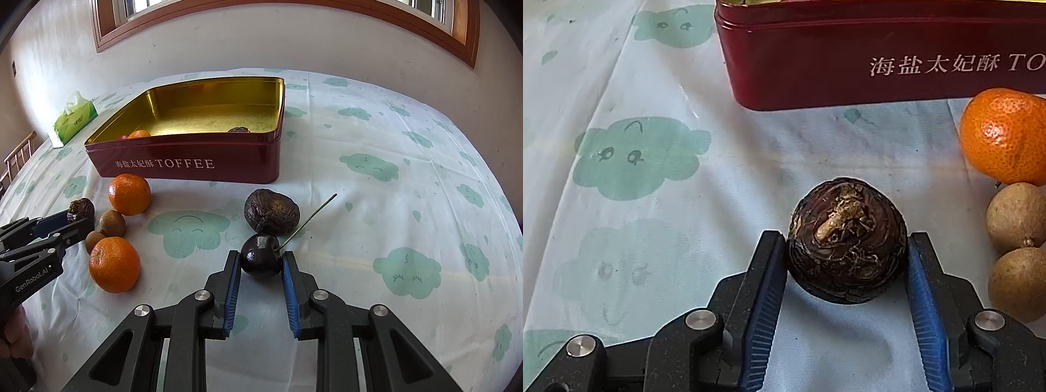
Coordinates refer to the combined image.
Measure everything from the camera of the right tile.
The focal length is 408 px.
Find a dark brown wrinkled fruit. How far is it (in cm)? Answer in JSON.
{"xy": [846, 248], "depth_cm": 10.7}
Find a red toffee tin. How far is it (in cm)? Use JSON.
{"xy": [941, 60], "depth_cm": 16.0}
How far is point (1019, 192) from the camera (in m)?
0.121
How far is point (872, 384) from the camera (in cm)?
10.3
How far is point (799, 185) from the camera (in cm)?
14.8
